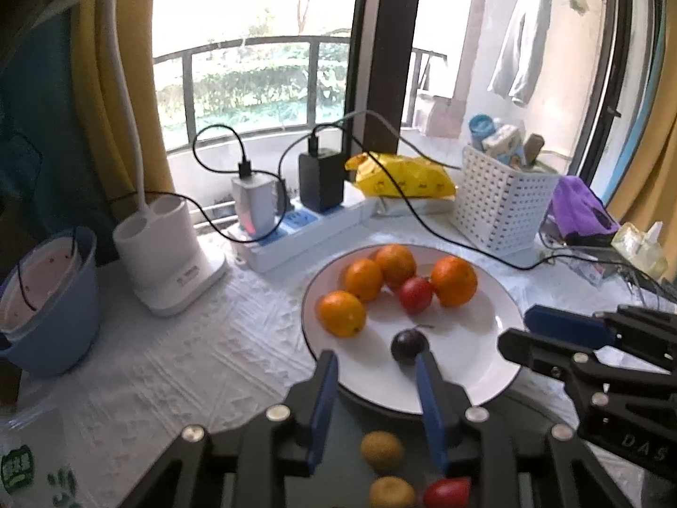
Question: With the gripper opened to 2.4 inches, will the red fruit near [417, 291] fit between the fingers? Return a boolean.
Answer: true

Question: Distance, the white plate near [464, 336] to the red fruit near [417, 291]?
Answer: 2.2 inches

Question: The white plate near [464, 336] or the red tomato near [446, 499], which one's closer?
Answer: the red tomato

